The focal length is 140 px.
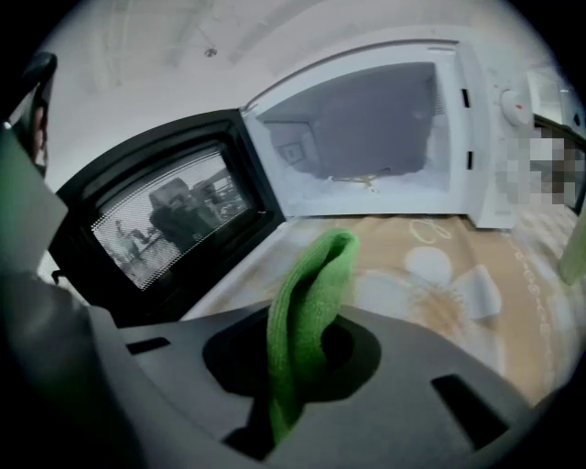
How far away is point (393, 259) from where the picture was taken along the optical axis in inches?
5.72

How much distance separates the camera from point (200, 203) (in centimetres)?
18.9

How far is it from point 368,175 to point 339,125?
0.547ft

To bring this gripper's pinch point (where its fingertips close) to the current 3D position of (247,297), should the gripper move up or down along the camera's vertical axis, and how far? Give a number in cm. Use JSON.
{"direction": "down", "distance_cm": 3.8}

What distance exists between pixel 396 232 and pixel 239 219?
25.7 centimetres

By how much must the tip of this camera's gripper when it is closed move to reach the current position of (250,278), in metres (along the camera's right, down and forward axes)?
(-0.061, 0.021, 0.093)

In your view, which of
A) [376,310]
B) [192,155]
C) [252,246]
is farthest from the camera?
[252,246]

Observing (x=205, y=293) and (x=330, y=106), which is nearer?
(x=205, y=293)

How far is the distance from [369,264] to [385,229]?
0.250 feet

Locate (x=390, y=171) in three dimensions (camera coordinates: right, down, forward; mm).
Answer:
(243, -149, 291)

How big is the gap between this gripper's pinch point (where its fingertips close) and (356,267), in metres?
0.10

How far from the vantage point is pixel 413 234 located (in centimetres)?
16.2

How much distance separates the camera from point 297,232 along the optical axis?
0.27 meters

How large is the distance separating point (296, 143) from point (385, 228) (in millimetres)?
318

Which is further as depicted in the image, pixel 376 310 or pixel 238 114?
pixel 238 114

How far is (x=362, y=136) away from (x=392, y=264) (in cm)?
33.8

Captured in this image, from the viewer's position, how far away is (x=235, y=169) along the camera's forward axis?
0.21 meters

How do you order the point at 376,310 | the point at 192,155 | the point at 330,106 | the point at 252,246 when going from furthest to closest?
1. the point at 330,106
2. the point at 252,246
3. the point at 192,155
4. the point at 376,310

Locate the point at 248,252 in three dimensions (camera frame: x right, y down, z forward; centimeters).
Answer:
(-8.0, 3.8, 23.3)

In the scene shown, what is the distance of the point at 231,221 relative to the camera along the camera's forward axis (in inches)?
8.80

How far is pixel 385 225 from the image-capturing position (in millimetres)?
198

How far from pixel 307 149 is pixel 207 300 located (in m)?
0.45

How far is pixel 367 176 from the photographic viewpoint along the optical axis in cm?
29.9

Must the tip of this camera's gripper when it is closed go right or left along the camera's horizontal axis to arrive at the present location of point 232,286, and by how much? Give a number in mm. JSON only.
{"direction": "left", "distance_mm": 91}

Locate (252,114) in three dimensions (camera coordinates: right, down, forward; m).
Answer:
(-0.074, -0.202, 0.193)

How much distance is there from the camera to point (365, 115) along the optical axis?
0.26 metres

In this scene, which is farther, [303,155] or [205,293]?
[303,155]
